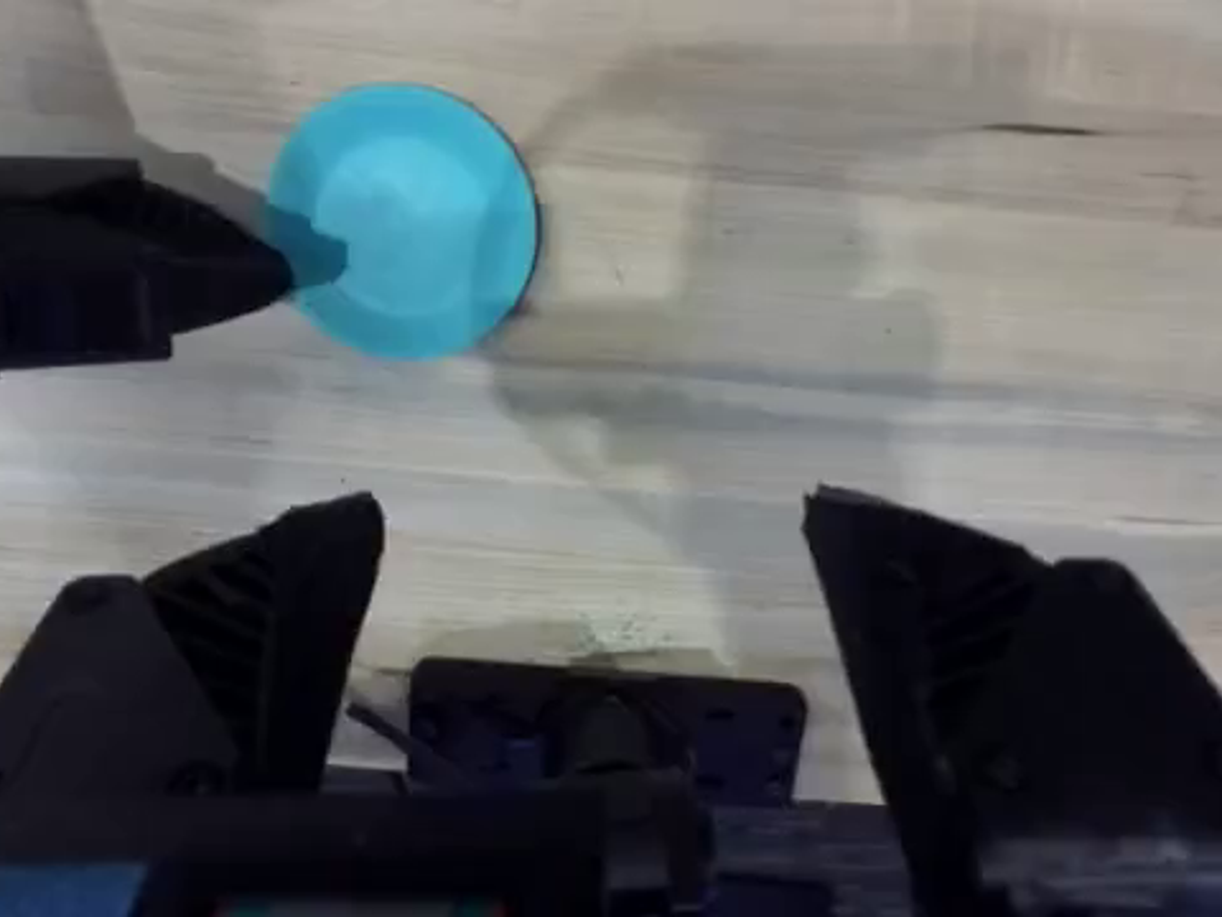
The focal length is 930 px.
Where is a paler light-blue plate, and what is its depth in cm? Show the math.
Pixel: (403, 177)
Edges: (403, 85), (403, 357)
Span in the image = 357 - 85 = 272 px
Actual span ≈ 11.3 cm
Distance from the camera = focal length * actual span / span in the image = 930 * 11.3 / 272 = 38.6 cm
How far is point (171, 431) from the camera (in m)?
0.43
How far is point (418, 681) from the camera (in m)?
0.46
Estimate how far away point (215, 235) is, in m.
0.33
